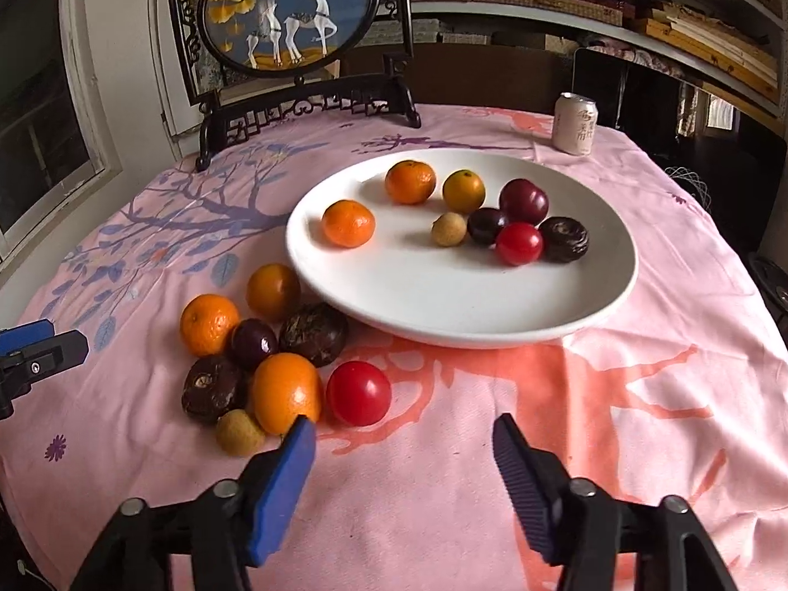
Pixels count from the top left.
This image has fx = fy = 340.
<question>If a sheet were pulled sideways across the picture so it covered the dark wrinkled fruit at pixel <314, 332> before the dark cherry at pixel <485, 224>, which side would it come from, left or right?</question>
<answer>left</answer>
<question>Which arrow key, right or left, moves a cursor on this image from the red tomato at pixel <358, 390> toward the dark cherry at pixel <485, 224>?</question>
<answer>right</answer>
